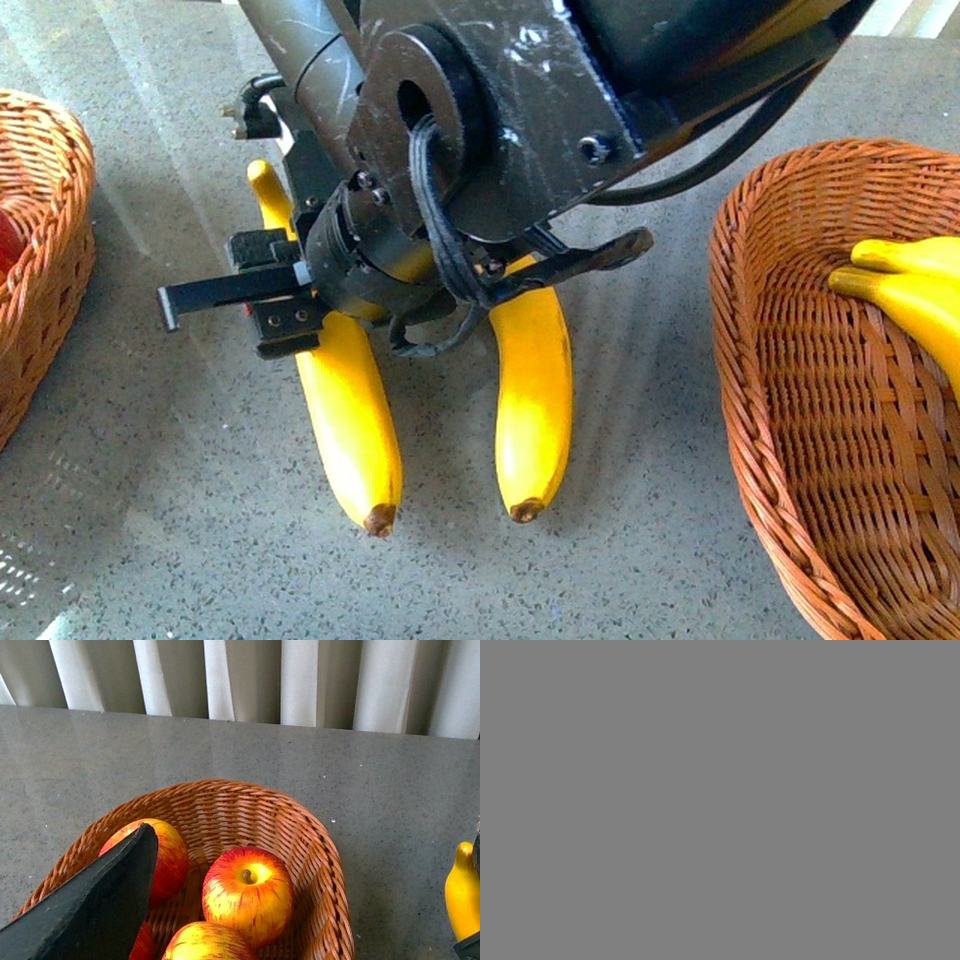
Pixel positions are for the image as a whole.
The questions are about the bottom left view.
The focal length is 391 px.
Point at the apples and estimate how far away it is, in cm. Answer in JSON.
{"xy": [248, 893], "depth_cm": 27.8}
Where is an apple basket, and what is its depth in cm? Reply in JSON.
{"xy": [328, 907], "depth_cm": 28.5}
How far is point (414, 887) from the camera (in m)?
0.393
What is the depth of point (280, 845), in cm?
38.8
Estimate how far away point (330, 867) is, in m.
0.314
